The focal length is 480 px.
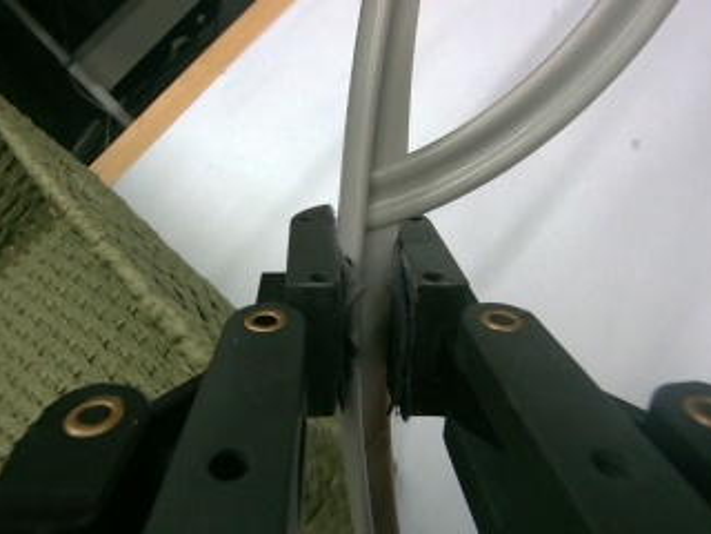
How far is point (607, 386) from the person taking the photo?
0.596 feet

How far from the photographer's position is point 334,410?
9.0cm

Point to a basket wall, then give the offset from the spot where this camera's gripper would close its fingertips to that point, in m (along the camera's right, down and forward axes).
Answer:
(18, 277), offset (-0.263, 0.006, 0.243)

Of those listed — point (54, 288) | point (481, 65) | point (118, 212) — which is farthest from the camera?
point (54, 288)

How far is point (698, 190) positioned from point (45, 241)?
42.0 cm

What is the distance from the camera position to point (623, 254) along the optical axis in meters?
0.204

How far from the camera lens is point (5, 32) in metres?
1.236

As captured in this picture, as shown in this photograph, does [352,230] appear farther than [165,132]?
No

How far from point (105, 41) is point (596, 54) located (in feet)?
5.570

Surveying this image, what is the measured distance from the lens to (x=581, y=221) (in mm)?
218

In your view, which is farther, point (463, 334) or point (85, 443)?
point (463, 334)

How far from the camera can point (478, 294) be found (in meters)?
0.218

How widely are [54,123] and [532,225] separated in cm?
162.7

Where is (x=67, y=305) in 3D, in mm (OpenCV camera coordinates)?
(-197, 27, 316)

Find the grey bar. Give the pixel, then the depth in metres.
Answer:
(518,110), 0.094 metres

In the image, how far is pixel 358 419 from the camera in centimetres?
9.9

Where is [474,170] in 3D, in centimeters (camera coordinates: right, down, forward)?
(2.4, -1.9, 9.8)

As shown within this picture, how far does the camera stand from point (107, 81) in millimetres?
1474

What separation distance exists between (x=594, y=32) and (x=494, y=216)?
0.148 meters
